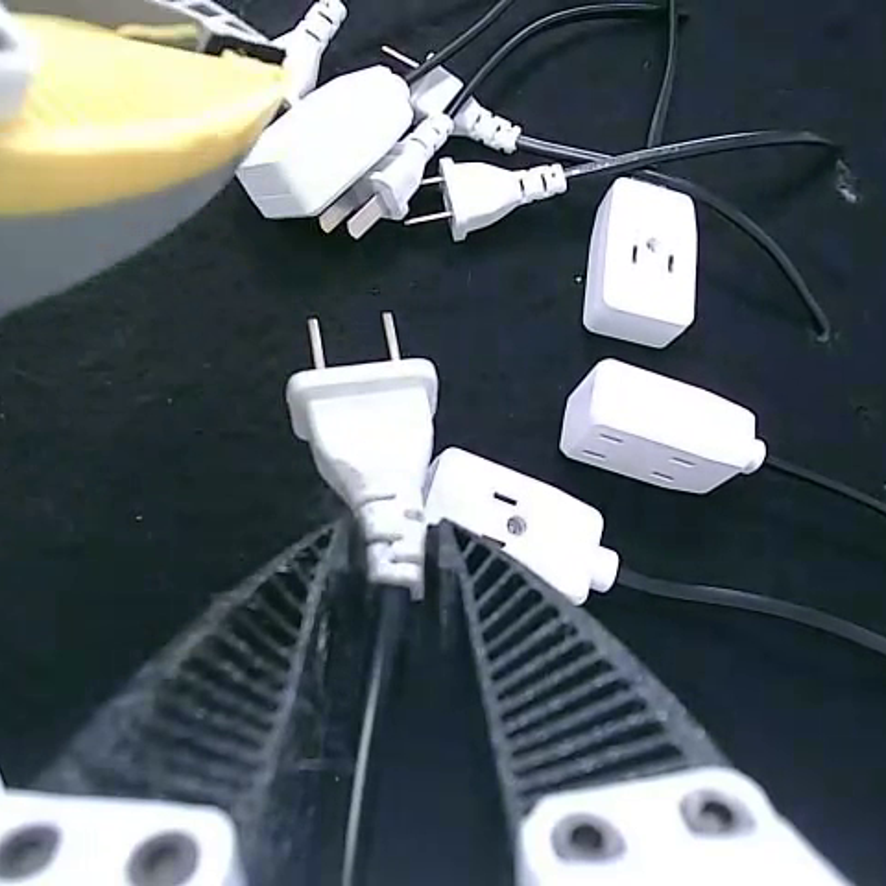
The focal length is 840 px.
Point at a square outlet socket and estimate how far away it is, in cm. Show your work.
Location: (639, 264)
Opposite edges: (636, 344), (651, 182)
Span in pixels = √((651 - 636)² + (344 - 182)²) = 163 px
Real span ≈ 5.1 cm
Depth = focal length × real span / span in pixels = 840 × 5.1 / 163 = 26.3 cm
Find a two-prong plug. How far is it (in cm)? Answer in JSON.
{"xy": [362, 416], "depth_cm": 13.0}
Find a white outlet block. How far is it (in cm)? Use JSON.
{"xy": [661, 427], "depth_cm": 22.4}
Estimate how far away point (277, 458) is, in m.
0.226
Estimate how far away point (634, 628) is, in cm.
23.3
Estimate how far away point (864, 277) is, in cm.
29.1
